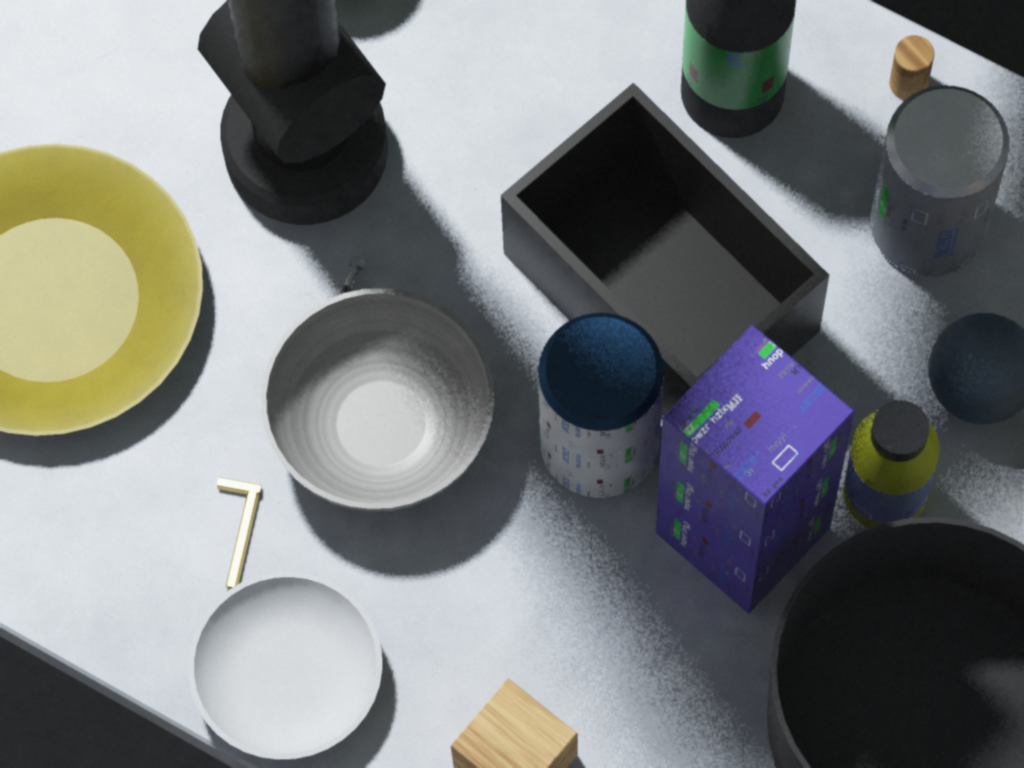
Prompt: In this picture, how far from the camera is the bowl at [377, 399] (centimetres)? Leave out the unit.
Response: 205

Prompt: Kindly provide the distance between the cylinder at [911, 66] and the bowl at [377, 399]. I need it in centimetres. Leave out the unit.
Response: 35

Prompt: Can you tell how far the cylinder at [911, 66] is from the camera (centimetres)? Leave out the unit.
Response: 207

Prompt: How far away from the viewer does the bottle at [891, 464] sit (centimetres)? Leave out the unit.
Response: 194

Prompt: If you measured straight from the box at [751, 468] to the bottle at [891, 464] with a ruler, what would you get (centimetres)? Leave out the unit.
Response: 13

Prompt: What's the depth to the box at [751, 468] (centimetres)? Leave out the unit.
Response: 183

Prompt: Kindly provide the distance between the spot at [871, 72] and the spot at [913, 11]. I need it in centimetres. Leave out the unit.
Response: 80

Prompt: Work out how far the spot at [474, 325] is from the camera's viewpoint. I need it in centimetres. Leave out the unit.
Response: 206

